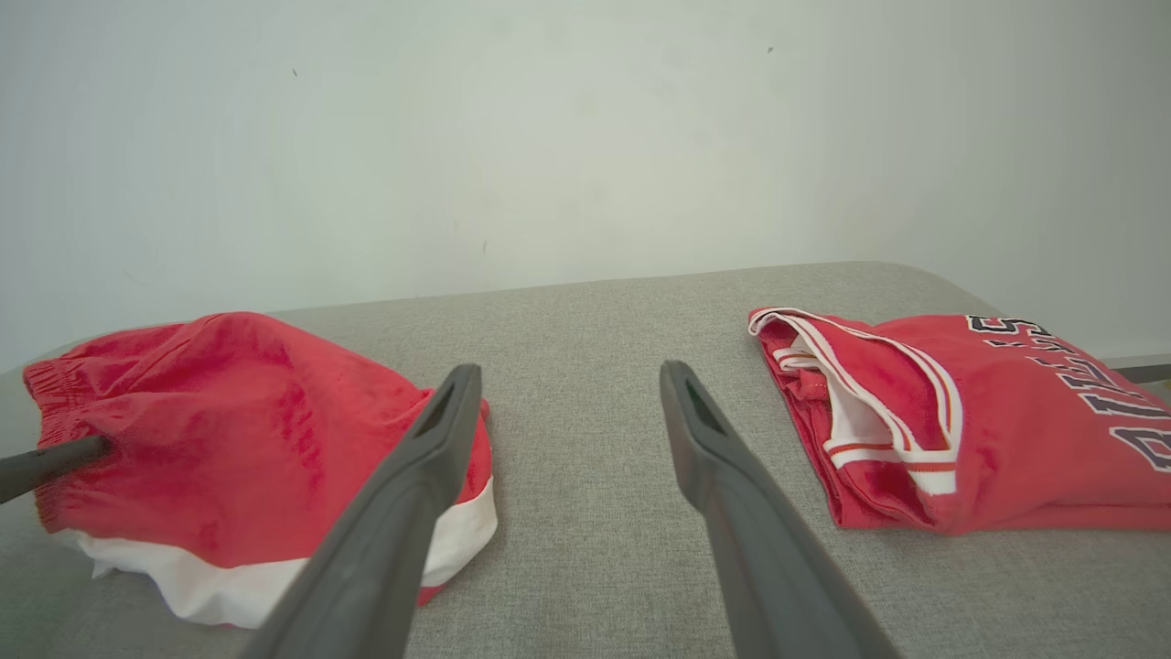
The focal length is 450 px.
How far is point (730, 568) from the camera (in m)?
0.071
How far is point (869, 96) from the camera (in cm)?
52.4
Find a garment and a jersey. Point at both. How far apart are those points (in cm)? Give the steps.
Garment: pixel (229, 412), depth ≈ 22.7 cm
Jersey: pixel (961, 421), depth ≈ 20.1 cm
Offset across the image ≈ 36.0 cm
Depth offset = 22.7 - 20.1 = 2.6 cm
Total distance = √(offset across the image² + depth offset²) = √(36.0² + 2.6²) = 36.1 cm
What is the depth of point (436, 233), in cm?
63.0
